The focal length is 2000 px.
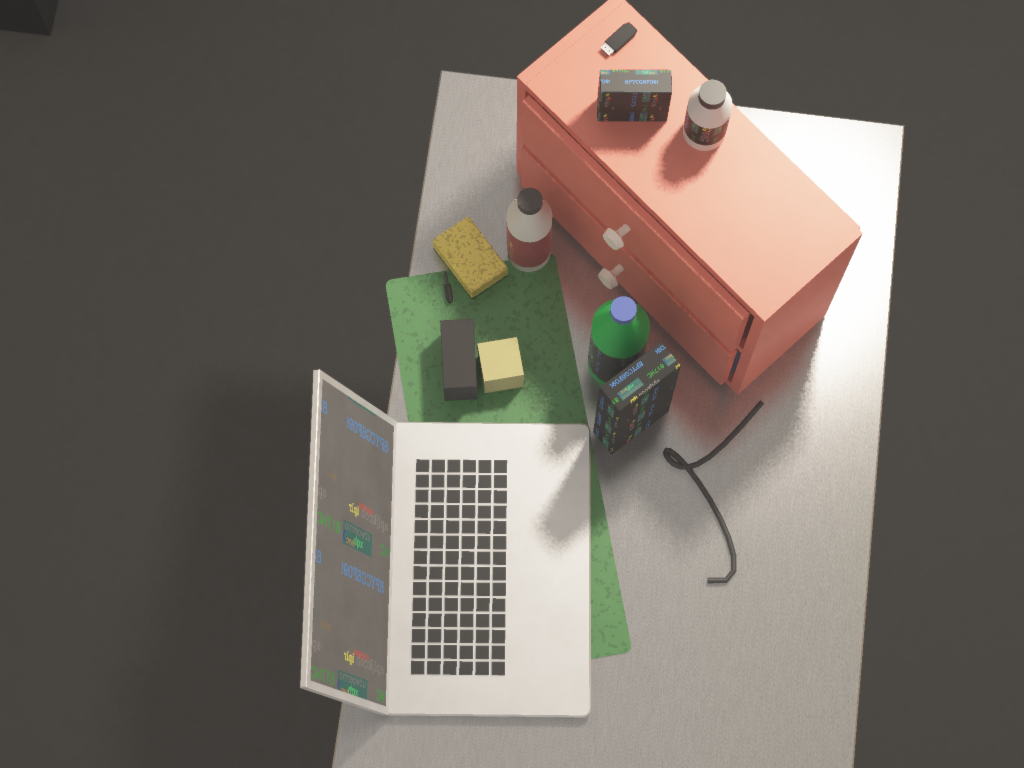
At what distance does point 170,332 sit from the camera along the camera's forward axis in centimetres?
339.5

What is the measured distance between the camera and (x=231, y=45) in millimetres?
3557

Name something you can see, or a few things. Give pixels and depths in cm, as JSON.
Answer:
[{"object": "bottle", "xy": [529, 231], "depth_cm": 240.2}, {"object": "plug", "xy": [619, 39], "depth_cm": 230.4}]

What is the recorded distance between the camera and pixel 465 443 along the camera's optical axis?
2443mm

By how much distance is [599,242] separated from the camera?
96.45 inches

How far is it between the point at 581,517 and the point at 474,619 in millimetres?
179

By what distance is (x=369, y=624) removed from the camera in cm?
231.7

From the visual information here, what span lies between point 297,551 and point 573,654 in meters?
1.011

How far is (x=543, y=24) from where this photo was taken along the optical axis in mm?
3570

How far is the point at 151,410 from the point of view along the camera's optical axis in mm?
3354

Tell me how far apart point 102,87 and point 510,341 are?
1.389 metres

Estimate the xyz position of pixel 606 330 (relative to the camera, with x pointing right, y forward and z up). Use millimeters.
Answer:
(110, 2332, 63)

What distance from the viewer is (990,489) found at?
130.48 inches

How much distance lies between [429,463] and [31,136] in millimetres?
1405

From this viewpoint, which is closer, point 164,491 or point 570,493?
point 570,493

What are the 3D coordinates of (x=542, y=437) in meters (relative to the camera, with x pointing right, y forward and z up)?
(0.037, 2.446, -0.066)

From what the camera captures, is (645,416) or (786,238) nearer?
(786,238)

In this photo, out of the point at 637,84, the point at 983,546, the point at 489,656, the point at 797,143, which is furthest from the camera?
the point at 983,546
